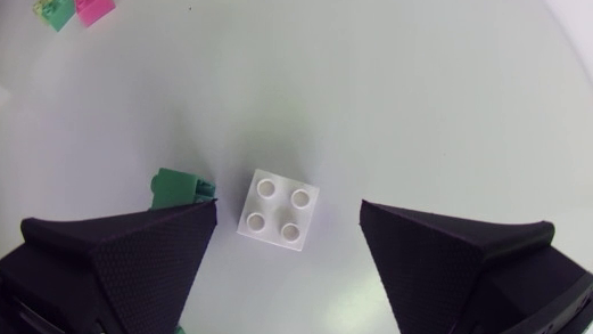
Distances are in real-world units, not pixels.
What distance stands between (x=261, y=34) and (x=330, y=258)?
143mm

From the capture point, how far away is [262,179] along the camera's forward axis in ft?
0.39

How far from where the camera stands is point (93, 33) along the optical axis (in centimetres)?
13.9

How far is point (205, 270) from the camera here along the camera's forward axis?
12.6 centimetres

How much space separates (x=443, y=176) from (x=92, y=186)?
0.22 metres

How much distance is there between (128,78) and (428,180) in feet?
0.68

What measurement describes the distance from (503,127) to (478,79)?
46 mm

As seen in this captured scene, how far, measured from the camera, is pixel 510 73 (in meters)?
0.18

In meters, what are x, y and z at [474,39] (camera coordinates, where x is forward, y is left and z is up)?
(0.180, -0.169, 0.115)

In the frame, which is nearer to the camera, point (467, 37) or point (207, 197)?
point (207, 197)

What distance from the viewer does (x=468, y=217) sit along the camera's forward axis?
0.15 m

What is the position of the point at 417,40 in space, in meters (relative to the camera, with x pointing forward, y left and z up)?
(0.168, -0.095, 0.095)

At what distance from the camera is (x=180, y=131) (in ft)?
0.45

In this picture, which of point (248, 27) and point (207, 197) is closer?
point (207, 197)

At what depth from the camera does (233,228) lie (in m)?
0.13

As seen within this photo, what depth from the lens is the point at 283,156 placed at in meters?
0.14

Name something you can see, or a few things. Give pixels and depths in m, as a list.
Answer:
- small white brick [280,210]: 0.118 m
- small green brick [179,189]: 0.102 m
